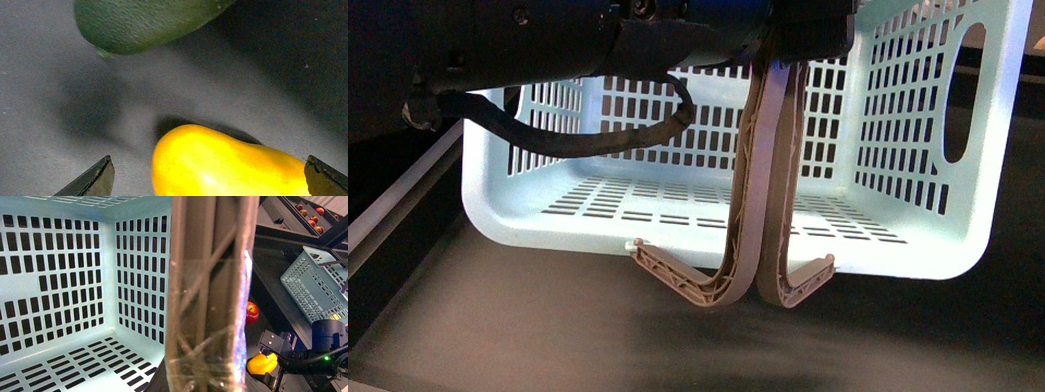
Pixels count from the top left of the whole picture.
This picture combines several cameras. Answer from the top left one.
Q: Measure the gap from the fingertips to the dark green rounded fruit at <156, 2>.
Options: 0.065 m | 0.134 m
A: 0.065 m
